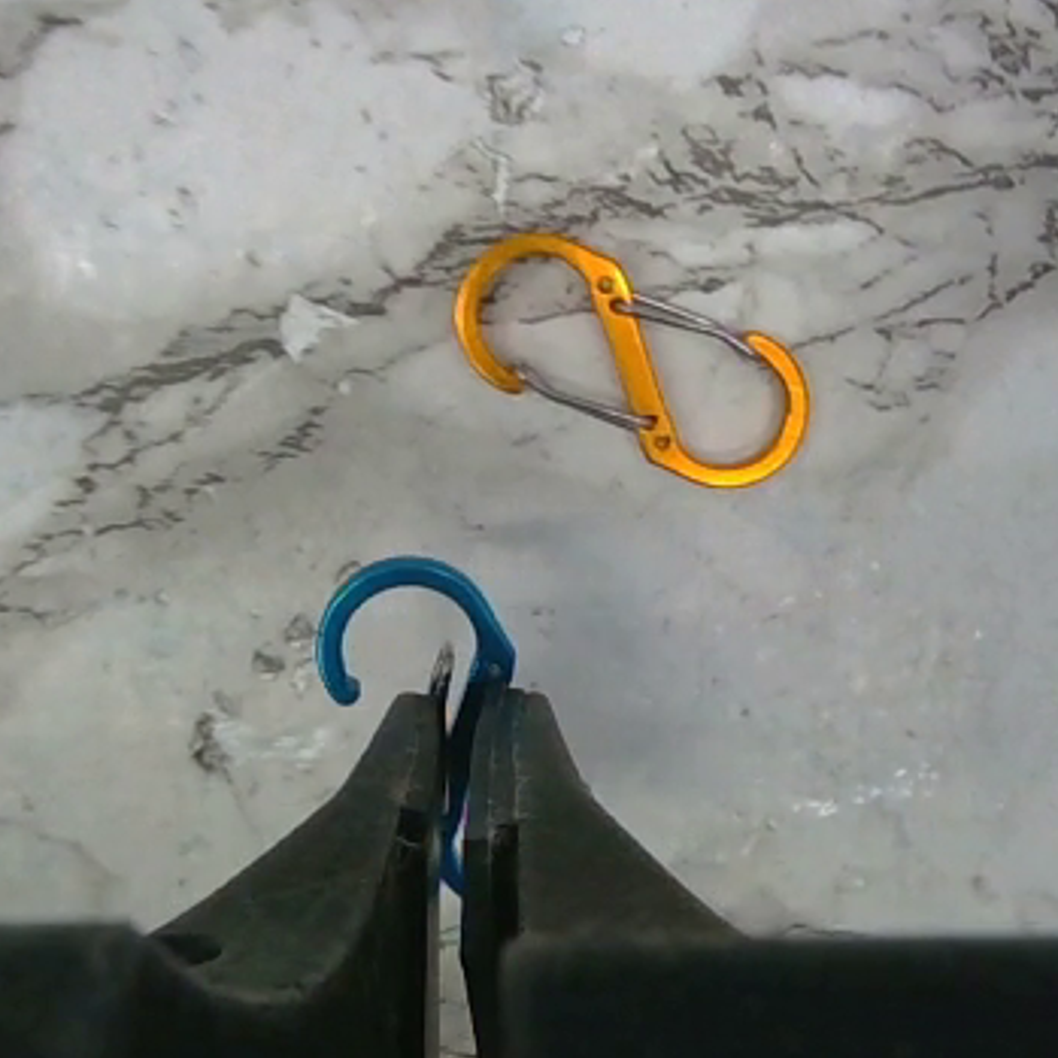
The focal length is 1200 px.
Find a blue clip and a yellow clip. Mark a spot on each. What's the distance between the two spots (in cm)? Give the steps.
Blue clip: at (495, 659), depth ≈ 14.7 cm
Yellow clip: at (616, 304), depth ≈ 16.3 cm
Gap across the image ≈ 5.0 cm
Depth gap = 16.3 - 14.7 = 1.6 cm
Straight-line distance = √(gap across the image² + depth gap²) = √(5.0² + 1.6²) = 5.2 cm
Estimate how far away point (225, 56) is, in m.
0.161
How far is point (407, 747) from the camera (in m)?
0.118
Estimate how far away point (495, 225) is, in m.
0.165
